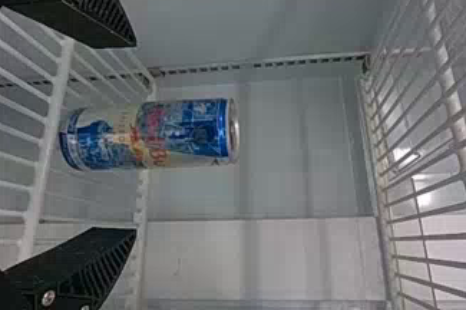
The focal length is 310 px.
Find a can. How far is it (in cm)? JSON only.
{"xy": [168, 134], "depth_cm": 22.6}
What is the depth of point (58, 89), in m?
0.236
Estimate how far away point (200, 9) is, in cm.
30.7
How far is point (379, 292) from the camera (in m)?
0.317
